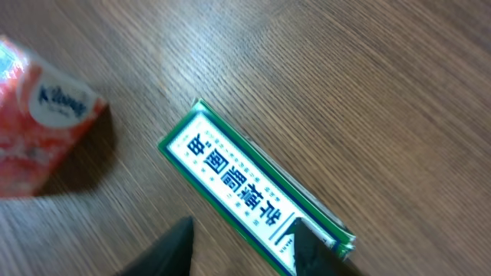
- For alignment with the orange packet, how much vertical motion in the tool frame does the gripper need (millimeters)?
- I'd say 35 millimetres up.
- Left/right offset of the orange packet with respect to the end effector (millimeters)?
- Maybe 93 millimetres left.
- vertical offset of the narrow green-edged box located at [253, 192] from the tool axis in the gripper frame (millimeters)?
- Just 2 millimetres up.
